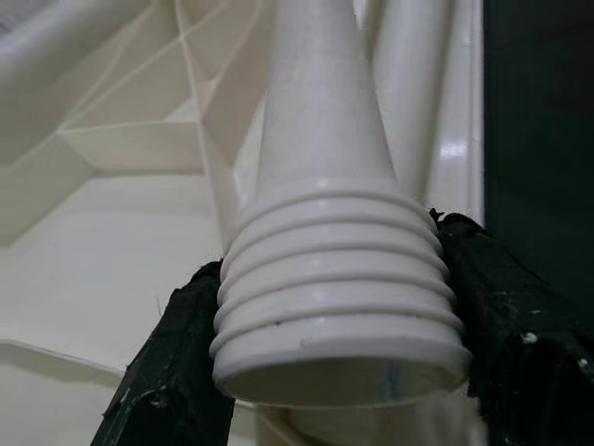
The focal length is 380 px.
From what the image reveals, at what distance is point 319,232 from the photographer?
6.5cm

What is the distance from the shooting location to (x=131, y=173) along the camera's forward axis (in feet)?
0.722

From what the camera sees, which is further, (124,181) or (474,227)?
(124,181)

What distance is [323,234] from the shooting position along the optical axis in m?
0.064

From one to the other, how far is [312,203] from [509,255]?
1.48 inches

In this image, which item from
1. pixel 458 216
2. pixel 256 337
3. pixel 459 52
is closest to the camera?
pixel 256 337

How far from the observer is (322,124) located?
0.276 ft

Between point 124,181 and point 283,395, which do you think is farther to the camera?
point 124,181

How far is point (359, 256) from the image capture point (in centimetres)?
6.2

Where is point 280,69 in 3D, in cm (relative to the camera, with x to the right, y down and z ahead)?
(-0.4, -4.0, 10.1)

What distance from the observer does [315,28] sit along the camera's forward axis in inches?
4.02

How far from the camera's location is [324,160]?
7.8 centimetres

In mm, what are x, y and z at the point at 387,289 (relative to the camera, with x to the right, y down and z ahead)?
(14, 11, 60)

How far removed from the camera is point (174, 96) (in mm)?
230

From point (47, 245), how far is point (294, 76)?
183mm

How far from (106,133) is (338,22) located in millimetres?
151

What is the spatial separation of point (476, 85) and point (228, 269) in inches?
6.15

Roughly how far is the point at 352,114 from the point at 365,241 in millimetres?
36

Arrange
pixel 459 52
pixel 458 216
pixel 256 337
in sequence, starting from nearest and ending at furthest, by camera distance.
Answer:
pixel 256 337
pixel 458 216
pixel 459 52

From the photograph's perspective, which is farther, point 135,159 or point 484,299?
point 135,159

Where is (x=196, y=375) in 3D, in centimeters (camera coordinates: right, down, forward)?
(-1.7, 2.7, 6.5)

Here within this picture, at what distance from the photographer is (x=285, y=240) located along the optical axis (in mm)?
66

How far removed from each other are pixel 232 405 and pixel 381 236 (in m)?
0.046
